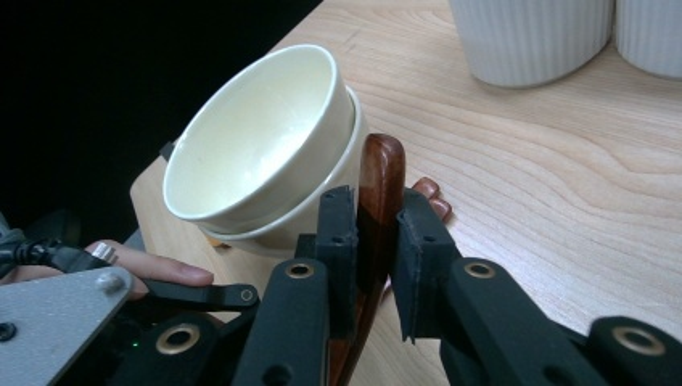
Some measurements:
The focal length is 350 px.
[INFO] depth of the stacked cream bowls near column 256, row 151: 24.6 centimetres.
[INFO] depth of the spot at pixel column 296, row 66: 21.8 centimetres.
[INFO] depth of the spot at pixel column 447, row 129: 23.6 centimetres.
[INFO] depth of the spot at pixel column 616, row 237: 15.0 centimetres.
